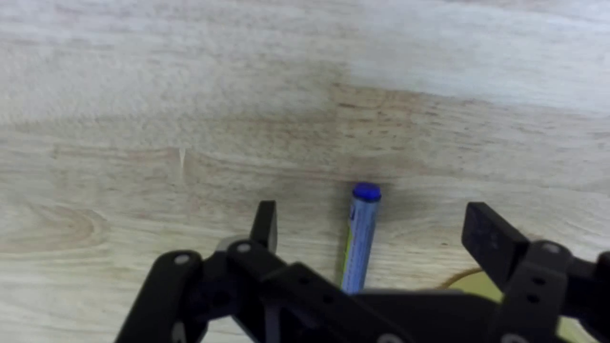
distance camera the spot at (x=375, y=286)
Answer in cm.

26 cm

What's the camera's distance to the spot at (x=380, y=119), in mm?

220 mm

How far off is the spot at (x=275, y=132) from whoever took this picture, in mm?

223 mm

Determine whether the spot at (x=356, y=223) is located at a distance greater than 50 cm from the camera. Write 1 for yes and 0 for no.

0

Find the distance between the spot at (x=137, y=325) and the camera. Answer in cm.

8 cm

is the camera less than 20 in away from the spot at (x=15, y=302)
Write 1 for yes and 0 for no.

1

